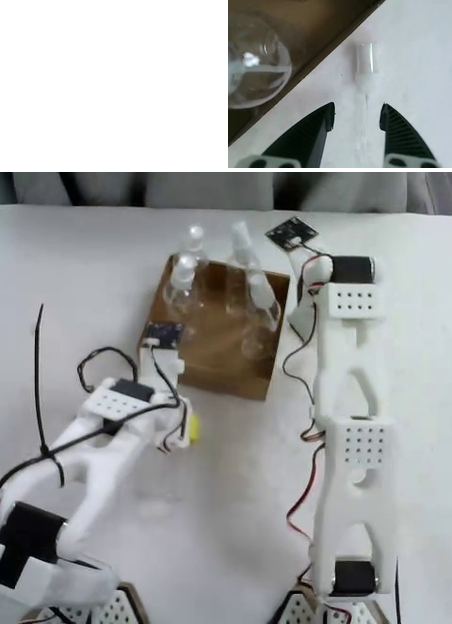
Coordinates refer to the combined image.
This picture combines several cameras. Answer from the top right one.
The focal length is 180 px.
[request] What's the 3D distance pixel (x=297, y=80) to the box wall @ (x=334, y=28)?
[reply] 5.7cm.
[request] Out of pixel (x=445, y=161) and the box wall @ (x=334, y=28), which is closer in?
[reply] The box wall @ (x=334, y=28).
[request] Depth to pixel (x=410, y=126), please.
[reply] 10.5cm.
[request] What's the distance to pixel (x=395, y=128) from the camera position?
[reply] 10.3cm.
[request] Tell me the distance from the camera to pixel (x=313, y=34).
[reply] 15.8cm.
